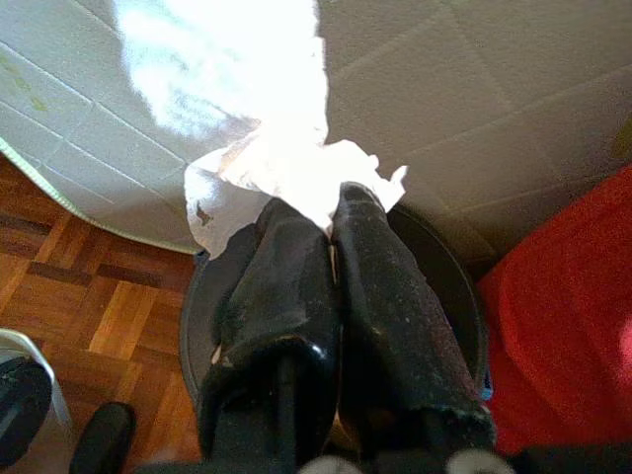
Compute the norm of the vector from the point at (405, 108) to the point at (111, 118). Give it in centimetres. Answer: 30.3 centimetres
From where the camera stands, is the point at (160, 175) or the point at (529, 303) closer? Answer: the point at (529, 303)
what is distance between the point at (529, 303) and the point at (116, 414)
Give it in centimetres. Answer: 62.3 centimetres
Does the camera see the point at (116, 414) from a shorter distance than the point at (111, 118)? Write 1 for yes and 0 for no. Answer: 0
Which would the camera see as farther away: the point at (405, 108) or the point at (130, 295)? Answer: the point at (130, 295)
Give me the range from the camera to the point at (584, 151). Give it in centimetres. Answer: 31.3 centimetres
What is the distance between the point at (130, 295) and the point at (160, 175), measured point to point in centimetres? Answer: 32.5 centimetres
